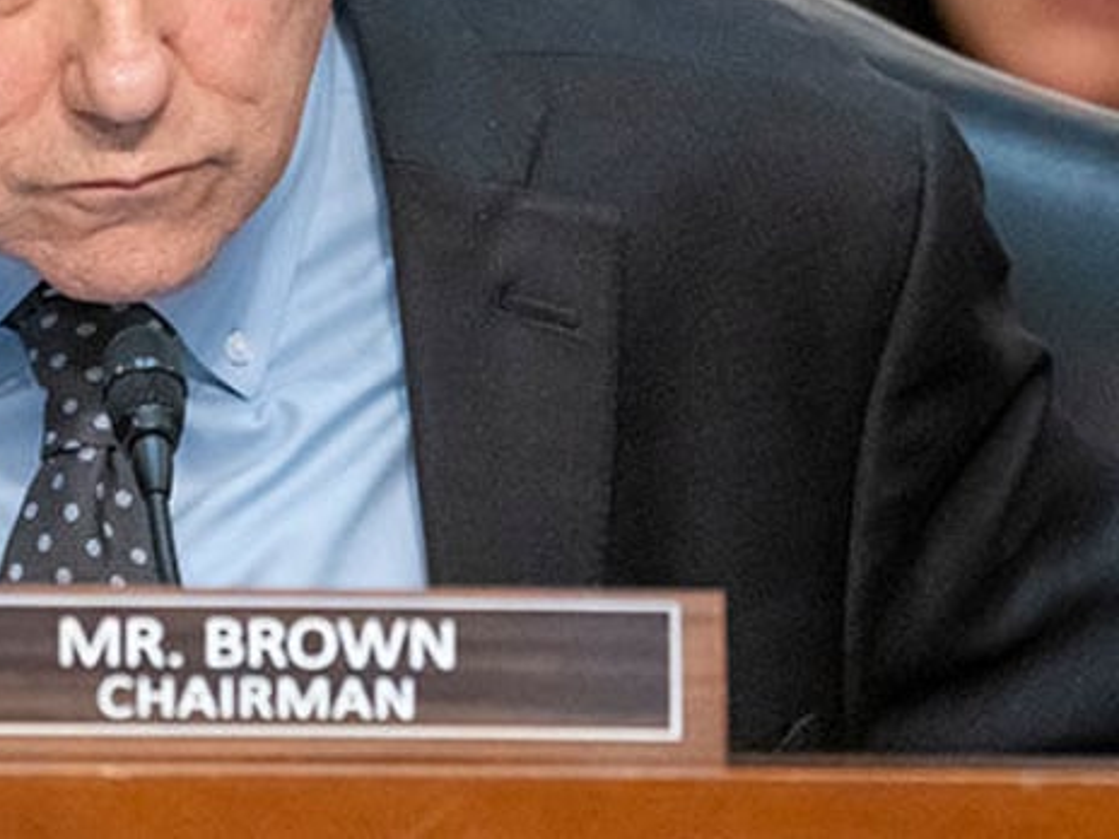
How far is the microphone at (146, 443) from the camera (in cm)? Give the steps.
Opposite edges: (137, 306), (163, 584)
Real size across the view ~ 7.3 cm
Size in pixels = sqrt((163 - 137)**2 + (584 - 306)**2) = 279 px
Focal length ~ 18100 px
Depth = focal length * real size / size in pixels = 18100 * 7.3 / 279 = 473.6 cm
